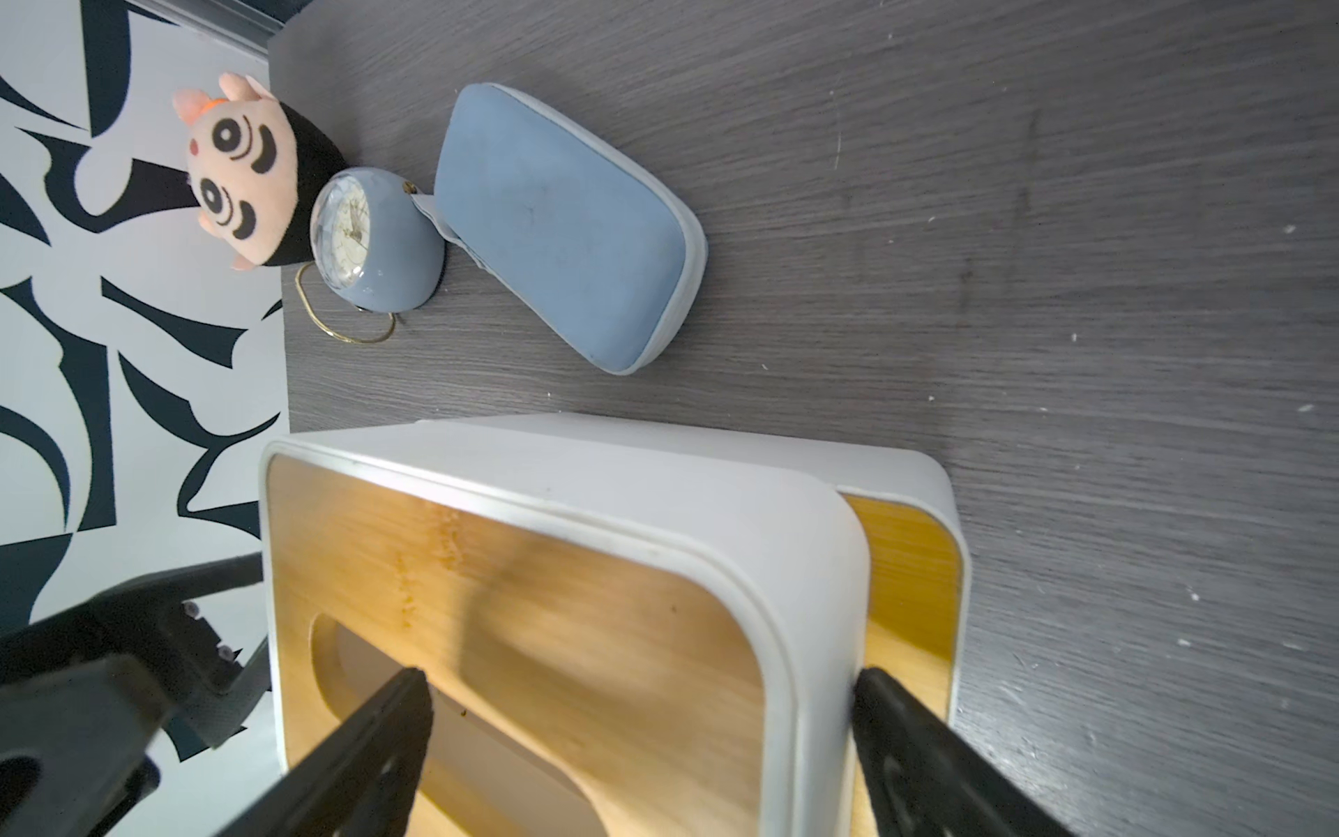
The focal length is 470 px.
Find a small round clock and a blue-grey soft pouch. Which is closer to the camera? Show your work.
Small round clock: at (379, 248), depth ≈ 29.5 cm
Blue-grey soft pouch: at (560, 216), depth ≈ 22.2 cm
Comparison: 22.2 < 29.5
Answer: blue-grey soft pouch
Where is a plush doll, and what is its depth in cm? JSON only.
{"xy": [262, 158], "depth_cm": 32.7}
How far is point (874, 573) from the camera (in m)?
0.108
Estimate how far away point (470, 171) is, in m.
0.258
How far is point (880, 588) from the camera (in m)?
0.107
